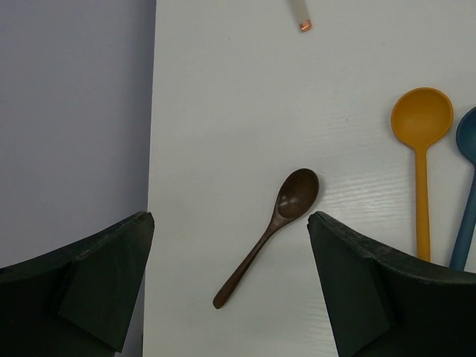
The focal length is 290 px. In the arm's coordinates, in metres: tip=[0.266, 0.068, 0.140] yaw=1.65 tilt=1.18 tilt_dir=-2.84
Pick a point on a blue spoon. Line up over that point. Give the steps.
Blue spoon: at (465, 241)
Where the gripper would land: (303, 229)
Offset right in the picture ~ 0.117 m
Offset up in the picture ~ -0.014 m
Picture right, in the arm's axes = (cos(yaw), sin(yaw)) = (cos(1.65), sin(1.65)) = (-0.079, 0.997)
Picture up, in the arm's axes = (-sin(yaw), cos(yaw)) = (-0.997, -0.079)
Move = offset right * picture right + offset up * picture up = 0.117 * (-0.079, 0.997) + (-0.014) * (-0.997, -0.079) = (0.005, 0.118) m
New position = tip + move = (0.266, 0.068) + (0.005, 0.118) = (0.271, 0.186) m
Distance to move = sqrt(0.005**2 + 0.118**2) = 0.118 m
Already lined up (within 0.02 m)? 0.118 >= 0.02, so no
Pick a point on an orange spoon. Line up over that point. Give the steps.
Orange spoon: at (422, 114)
Where the gripper would land: (303, 229)
Offset right in the picture ~ 0.104 m
Offset up in the picture ~ 0.082 m
Picture right, in the arm's axes = (cos(yaw), sin(yaw)) = (cos(1.65), sin(1.65)) = (-0.079, 0.997)
Picture up, in the arm's axes = (-sin(yaw), cos(yaw)) = (-0.997, -0.079)
Move = offset right * picture right + offset up * picture up = 0.104 * (-0.079, 0.997) + 0.082 * (-0.997, -0.079) = (-0.090, 0.097) m
New position = tip + move = (0.266, 0.068) + (-0.090, 0.097) = (0.176, 0.165) m
Distance to move = sqrt((-0.090)**2 + 0.097**2) = 0.132 m
Already lined up (within 0.02 m)? 0.132 >= 0.02, so no
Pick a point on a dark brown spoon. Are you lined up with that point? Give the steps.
Dark brown spoon: at (300, 189)
Where the gripper would land: (303, 229)
Offset right in the picture ~ 0.005 m
Offset up in the picture ~ 0.034 m
Picture right, in the arm's axes = (cos(yaw), sin(yaw)) = (cos(1.65), sin(1.65)) = (-0.079, 0.997)
Picture up, in the arm's axes = (-sin(yaw), cos(yaw)) = (-0.997, -0.079)
Move = offset right * picture right + offset up * picture up = 0.005 * (-0.079, 0.997) + 0.034 * (-0.997, -0.079) = (-0.034, 0.002) m
New position = tip + move = (0.266, 0.068) + (-0.034, 0.002) = (0.232, 0.070) m
Distance to move = sqrt((-0.034)**2 + 0.002**2) = 0.034 m
Lined up (within 0.02 m)? 0.034 >= 0.02, so no
